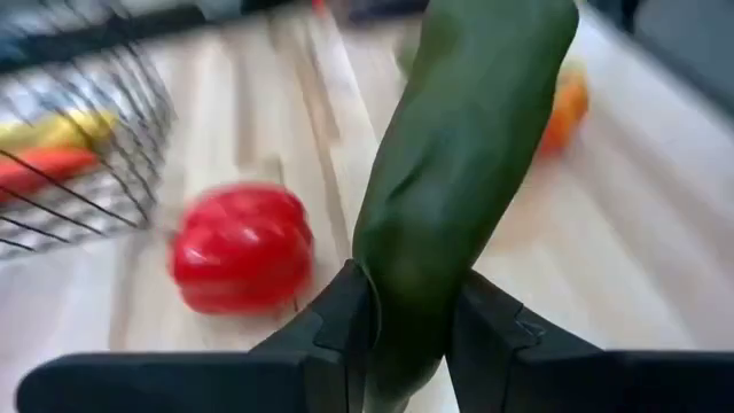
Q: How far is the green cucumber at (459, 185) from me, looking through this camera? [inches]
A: Around 3.2 inches.
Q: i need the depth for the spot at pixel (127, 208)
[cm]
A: Around 32.5 centimetres.
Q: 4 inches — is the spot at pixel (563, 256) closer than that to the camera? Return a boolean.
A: False
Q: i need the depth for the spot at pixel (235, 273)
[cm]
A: Around 20.4 centimetres.
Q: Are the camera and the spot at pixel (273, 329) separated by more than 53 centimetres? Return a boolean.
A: False
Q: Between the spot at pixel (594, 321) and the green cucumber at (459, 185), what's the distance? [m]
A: Around 0.197 metres.
